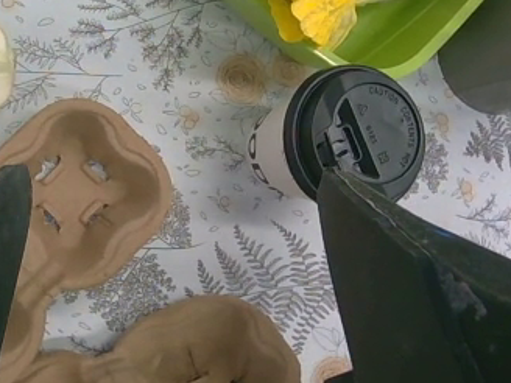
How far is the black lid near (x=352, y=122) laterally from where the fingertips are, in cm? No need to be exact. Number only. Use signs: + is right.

10

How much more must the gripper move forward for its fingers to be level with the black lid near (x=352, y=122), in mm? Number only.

139

